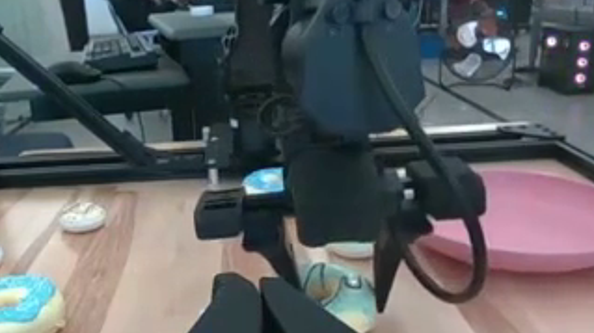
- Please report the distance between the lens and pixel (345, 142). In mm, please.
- Around 343 millimetres.
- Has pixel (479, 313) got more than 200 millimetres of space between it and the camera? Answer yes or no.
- Yes
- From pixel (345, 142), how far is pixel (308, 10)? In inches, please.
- About 3 inches apart.
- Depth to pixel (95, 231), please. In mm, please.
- Around 591 millimetres.
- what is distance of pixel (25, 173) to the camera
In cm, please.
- About 73 centimetres.
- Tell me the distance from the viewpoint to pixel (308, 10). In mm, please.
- Approximately 322 millimetres.
